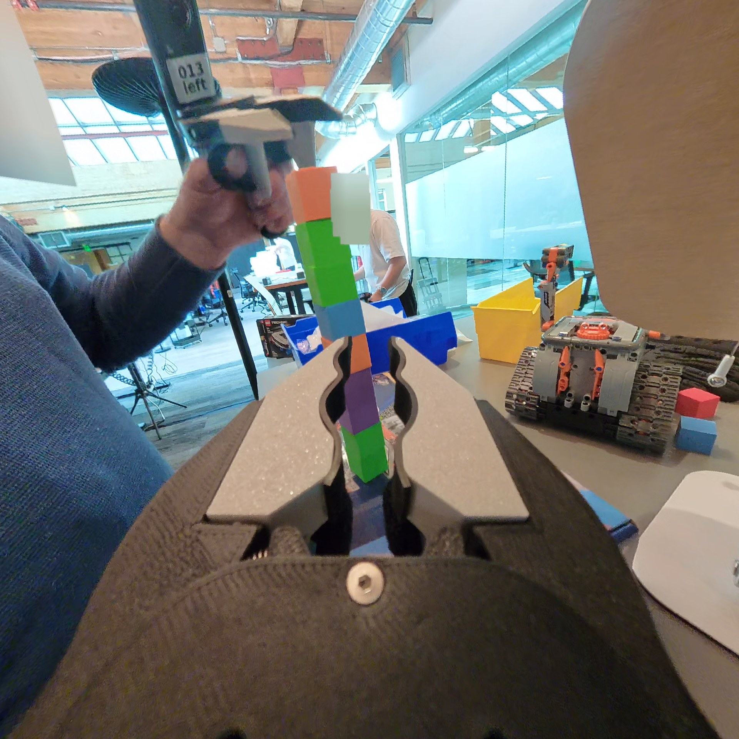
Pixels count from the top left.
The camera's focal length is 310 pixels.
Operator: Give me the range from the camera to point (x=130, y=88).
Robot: Maybe 105.6cm.
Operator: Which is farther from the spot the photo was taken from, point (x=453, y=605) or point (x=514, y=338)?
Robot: Farther: point (x=514, y=338)
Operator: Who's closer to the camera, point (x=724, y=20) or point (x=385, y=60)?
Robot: Closer: point (x=724, y=20)
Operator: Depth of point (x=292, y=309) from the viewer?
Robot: The camera is 376.7cm from point (x=292, y=309).
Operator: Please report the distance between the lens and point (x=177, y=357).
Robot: 470.3cm from the camera.
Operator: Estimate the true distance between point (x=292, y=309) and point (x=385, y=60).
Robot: ~306.0cm
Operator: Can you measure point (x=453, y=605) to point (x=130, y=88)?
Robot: Roughly 163.9cm in a straight line.
